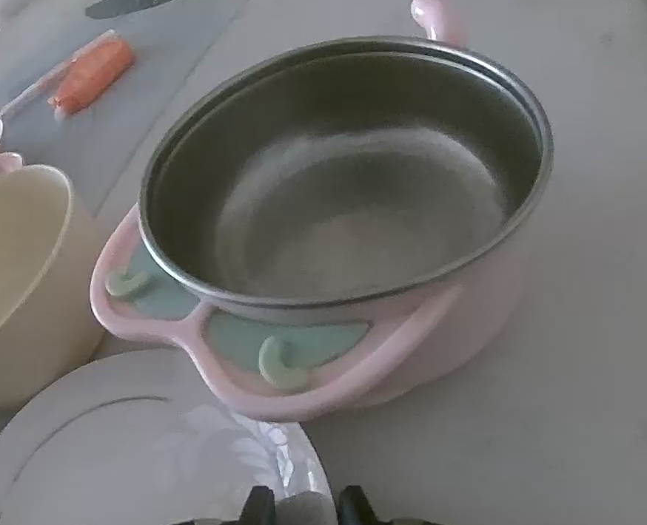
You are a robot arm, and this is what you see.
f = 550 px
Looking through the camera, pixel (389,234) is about 198 millimeters away.
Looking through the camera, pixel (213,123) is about 202 millimeters away.
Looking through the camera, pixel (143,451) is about 177 millimeters away.
